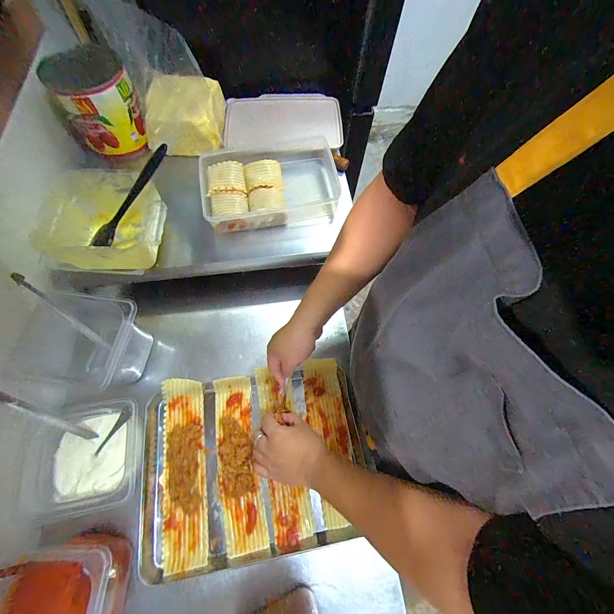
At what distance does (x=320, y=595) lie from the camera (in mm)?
466

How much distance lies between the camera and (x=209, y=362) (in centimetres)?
61.2

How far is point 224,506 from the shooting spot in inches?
19.68

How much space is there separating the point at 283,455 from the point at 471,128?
509 millimetres

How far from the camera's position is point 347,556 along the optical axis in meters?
0.51

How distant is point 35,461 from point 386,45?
3.784ft

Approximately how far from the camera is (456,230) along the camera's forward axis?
0.742ft

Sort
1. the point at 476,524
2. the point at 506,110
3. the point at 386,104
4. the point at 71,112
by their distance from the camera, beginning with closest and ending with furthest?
the point at 476,524 → the point at 506,110 → the point at 71,112 → the point at 386,104

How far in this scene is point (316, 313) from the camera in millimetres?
438

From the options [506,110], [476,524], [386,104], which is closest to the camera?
[476,524]

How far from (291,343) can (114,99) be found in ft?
1.95

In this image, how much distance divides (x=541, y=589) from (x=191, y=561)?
1.609 feet

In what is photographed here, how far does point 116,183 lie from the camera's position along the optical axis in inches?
20.80

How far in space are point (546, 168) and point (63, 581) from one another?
0.79m

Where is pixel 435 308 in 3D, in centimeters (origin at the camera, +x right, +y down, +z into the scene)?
(11.0, 0.1, 23.9)

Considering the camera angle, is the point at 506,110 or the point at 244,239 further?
the point at 244,239

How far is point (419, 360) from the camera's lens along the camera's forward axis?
0.830 feet

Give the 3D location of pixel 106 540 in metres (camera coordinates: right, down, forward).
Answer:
(-0.323, 0.377, 0.452)

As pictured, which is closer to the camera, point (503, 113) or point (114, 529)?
point (503, 113)

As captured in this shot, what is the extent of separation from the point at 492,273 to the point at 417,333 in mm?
76

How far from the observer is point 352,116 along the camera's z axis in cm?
82.3

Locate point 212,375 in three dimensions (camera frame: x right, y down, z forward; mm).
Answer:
(-204, 148, 603)

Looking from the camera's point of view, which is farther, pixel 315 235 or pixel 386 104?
pixel 386 104
